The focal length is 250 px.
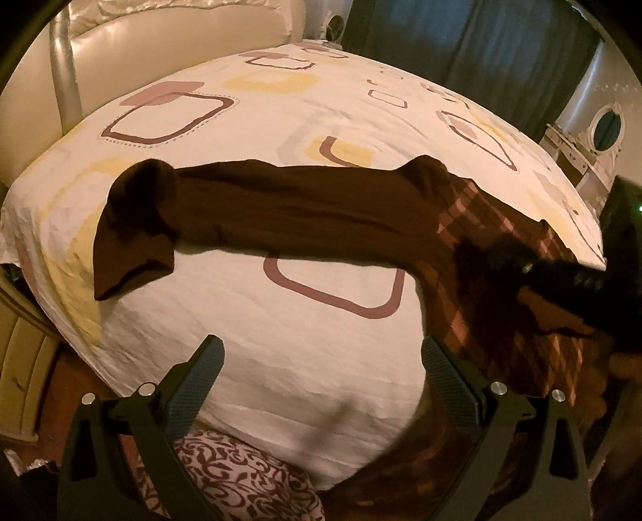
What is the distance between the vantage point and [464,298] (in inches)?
7.13

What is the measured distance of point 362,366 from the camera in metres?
0.145

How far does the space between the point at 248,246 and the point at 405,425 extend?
167 millimetres

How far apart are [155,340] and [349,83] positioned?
0.694 m

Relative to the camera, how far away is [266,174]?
8.40 inches

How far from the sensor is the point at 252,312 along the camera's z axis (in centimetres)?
15.2

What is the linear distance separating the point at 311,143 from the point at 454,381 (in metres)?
0.300

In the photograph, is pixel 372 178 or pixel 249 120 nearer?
pixel 372 178

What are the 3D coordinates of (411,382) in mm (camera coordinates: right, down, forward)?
(57, 76, 142)

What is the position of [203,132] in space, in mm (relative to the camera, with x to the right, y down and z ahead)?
(-166, -186, 270)

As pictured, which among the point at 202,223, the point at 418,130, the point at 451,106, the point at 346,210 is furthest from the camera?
the point at 451,106

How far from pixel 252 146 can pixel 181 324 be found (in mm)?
222

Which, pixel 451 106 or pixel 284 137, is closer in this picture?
pixel 284 137

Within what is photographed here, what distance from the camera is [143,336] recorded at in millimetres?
127

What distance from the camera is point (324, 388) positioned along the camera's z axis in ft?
0.443

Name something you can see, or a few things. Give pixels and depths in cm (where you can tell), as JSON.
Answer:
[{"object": "cream padded headboard", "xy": [168, 27]}, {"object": "brown garment", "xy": [288, 208], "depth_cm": 20.2}, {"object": "bed", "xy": [280, 100], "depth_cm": 36.6}]

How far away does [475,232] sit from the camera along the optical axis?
0.236 m

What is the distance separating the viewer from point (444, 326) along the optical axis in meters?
0.164
